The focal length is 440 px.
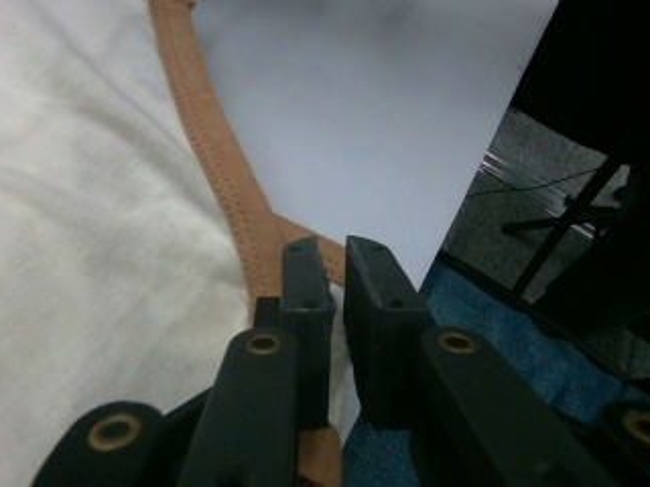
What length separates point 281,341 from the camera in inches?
2.73

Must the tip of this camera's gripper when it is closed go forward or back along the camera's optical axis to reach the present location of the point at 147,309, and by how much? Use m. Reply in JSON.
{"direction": "back", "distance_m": 0.023}

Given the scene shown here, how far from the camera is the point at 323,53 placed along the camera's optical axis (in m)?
0.182

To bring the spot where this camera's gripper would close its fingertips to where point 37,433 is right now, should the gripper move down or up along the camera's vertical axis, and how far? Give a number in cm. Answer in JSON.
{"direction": "down", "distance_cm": 2.7}

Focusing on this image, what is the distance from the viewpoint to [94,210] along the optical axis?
0.314ft

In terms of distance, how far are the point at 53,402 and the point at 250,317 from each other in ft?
0.133

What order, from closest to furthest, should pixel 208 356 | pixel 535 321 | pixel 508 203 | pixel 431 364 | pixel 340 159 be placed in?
pixel 431 364 < pixel 208 356 < pixel 340 159 < pixel 535 321 < pixel 508 203

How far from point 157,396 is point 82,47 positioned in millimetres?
117

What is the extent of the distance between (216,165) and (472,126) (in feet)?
0.380

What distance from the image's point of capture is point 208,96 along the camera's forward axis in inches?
5.46

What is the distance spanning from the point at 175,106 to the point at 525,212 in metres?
1.099

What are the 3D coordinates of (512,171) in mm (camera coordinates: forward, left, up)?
(1152, -476, 183)

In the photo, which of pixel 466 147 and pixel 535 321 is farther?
pixel 535 321

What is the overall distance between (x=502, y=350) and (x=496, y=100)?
114 mm

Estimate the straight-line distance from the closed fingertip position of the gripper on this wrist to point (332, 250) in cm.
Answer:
1.3

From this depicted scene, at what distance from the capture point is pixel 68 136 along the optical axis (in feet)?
0.340

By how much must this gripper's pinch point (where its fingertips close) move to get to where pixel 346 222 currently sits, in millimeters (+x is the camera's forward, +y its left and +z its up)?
(30, -5, 14)

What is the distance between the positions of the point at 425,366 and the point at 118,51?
0.139 m

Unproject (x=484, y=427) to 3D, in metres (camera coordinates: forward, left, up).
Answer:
(0.054, -0.019, -0.022)

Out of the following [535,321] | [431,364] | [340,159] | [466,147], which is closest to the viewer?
[431,364]

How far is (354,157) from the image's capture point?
159 millimetres

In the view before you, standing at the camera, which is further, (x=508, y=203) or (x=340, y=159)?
(x=508, y=203)

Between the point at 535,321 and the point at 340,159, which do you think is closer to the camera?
the point at 340,159

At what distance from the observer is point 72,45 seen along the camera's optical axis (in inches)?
5.32

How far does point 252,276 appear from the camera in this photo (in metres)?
0.101

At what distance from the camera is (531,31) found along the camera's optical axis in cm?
23.9

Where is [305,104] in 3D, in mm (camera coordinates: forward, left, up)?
(165, 7, 52)
